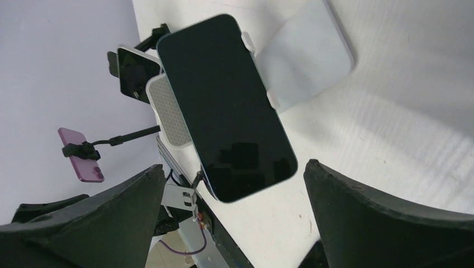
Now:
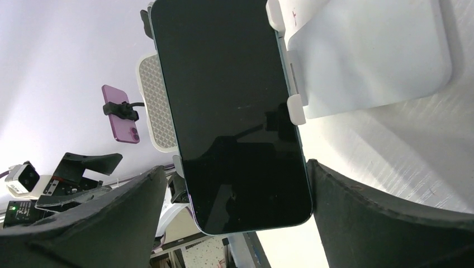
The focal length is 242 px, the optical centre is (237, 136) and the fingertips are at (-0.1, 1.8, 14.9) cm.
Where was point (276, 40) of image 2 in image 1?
[251, 57]
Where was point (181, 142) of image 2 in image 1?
[194, 136]
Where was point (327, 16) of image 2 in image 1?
[276, 42]
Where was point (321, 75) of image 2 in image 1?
[280, 80]
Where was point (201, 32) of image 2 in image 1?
[198, 58]
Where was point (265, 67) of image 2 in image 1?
[249, 75]
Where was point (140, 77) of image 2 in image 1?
[150, 96]
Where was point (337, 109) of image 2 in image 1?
[296, 101]
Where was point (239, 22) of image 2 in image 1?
[226, 48]
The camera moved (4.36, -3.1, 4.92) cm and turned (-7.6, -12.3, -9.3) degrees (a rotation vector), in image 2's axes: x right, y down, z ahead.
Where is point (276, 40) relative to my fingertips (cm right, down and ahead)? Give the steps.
Match in image 1: (251, 57)
Lens distortion: small
Corrected for the turn = (251, 57) rotated by (7.6, 12.3, 9.3) degrees = (324, 23)
Shift in x = 324 − 276 = 48 px
Pixels from centre = 324 − 237 = 87 px
Depth = (focal length × move right − pixels from centre × move ahead) / shift = (242 × 4.36 − 87 × 4.92) / 48 = (1055.12 − 428.04) / 48 = 627.08 / 48 = 13.1 cm
Right of the camera = (x − centre x) × depth / focal length = (276 − 237) × 13.1 / 242 = 2.1 cm
Down from the camera = (y − centre y) × depth / focal length = (40 − 136) × 13.1 / 242 = -5.2 cm
Offset = (right, down, depth) − fingertips = (2.1, -5.2, 13.1) − (-0.1, 1.8, 14.9) = (2.2, -7.0, -1.8) cm
Between the fingers? no
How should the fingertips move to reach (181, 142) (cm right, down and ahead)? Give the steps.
Match in image 1: (194, 136)
Lens distortion: small
Corrected for the turn = (194, 136) rotated by (7.6, 12.3, 9.3) degrees = (249, 101)
Shift in x = 249 − 181 = 68 px
Pixels from centre = 249 − 237 = 12 px
Depth = (focal length × move right − pixels from centre × move ahead) / shift = (242 × 4.36 − 12 × 4.92) / 68 = (1055.12 − 59.04) / 68 = 996.08 / 68 = 14.6 cm
Right of the camera = (x − centre x) × depth / focal length = (181 − 237) × 14.6 / 242 = -3.4 cm
Down from the camera = (y − centre y) × depth / focal length = (142 − 136) × 14.6 / 242 = 0.4 cm
Offset = (right, down, depth) − fingertips = (-3.4, 0.4, 14.6) − (-0.1, 1.8, 14.9) = (-3.3, -1.4, -0.3) cm
Between the fingers? maybe
